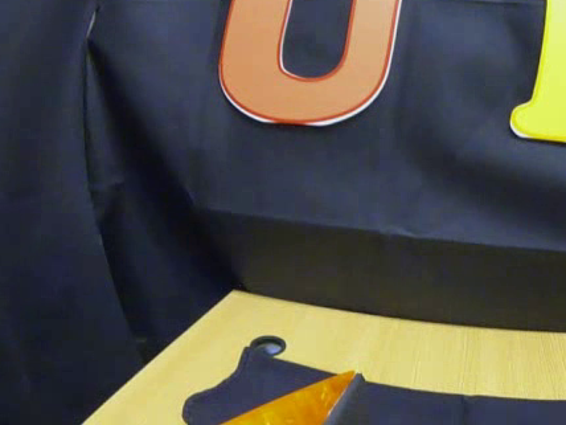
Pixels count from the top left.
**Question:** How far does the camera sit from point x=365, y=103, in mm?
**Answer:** Its depth is about 547 mm.

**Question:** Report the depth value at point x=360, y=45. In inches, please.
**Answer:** Close to 20.9 in.

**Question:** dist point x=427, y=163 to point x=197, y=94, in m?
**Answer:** Roughly 0.388 m.

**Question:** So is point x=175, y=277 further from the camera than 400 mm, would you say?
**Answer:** Yes

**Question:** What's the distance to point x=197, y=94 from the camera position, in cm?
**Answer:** It's about 66.1 cm away.

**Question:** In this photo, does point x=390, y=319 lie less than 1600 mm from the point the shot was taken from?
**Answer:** Yes

